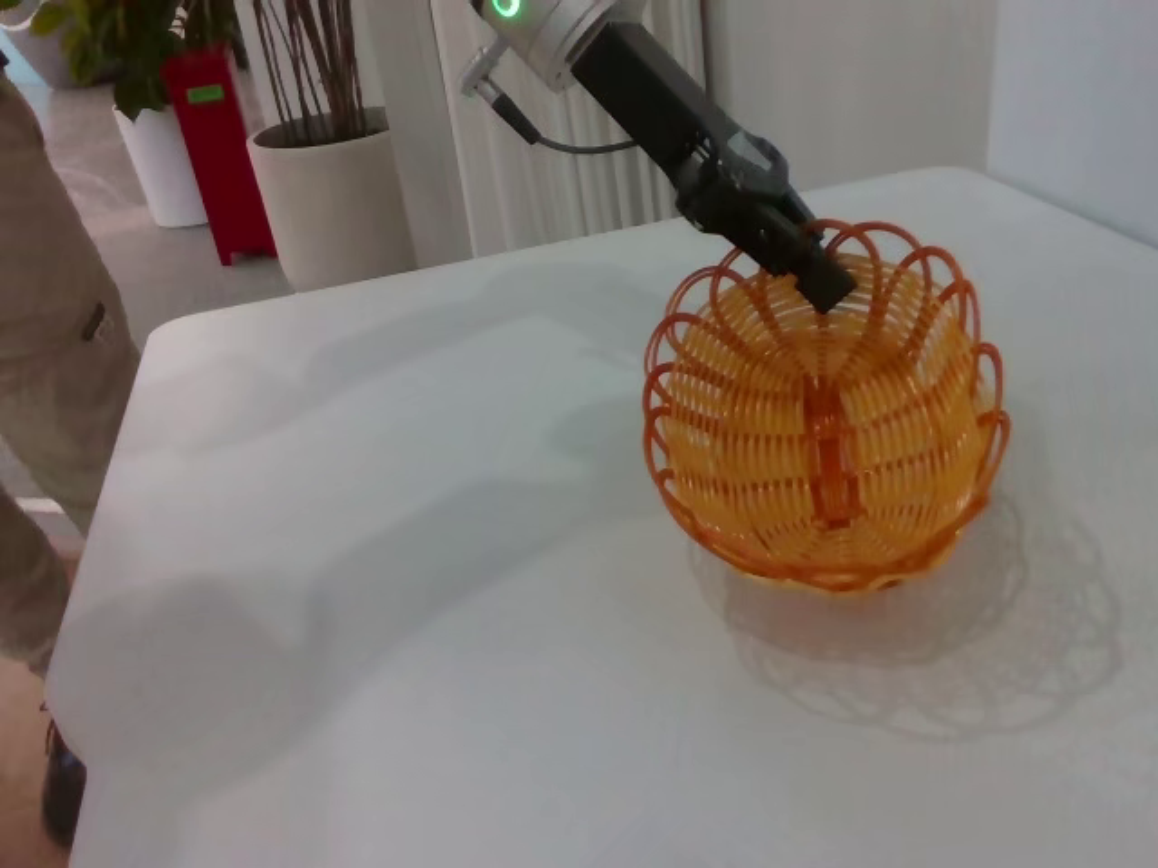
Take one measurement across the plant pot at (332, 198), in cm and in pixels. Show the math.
Physical size: about 22.7 cm
Edge pixels: (267, 213), (398, 187)
Size in pixels = sqrt((398 - 267)^2 + (213 - 187)^2) = 134 px
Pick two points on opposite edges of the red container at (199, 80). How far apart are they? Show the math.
Physical size: about 49.5 cm
Edge pixels: (193, 52), (239, 251)
Size in pixels = sqrt((239 - 193)^2 + (251 - 52)^2) = 204 px
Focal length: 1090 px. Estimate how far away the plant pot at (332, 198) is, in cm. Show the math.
Distance from the camera = focal length * physical size / size in pixels = 1090 * 22.7 / 134 = 184.6 cm
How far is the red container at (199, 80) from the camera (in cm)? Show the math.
Distance from the camera = focal length * physical size / size in pixels = 1090 * 49.5 / 204 = 264.5 cm
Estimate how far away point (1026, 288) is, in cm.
60.5
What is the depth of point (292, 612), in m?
0.429
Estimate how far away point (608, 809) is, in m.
0.323
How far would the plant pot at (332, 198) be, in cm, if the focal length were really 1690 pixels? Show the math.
Distance from the camera = focal length * physical size / size in pixels = 1690 * 22.7 / 134 = 286.3 cm
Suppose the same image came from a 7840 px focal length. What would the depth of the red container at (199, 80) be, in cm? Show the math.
Distance from the camera = focal length * physical size / size in pixels = 7840 * 49.5 / 204 = 1902.4 cm
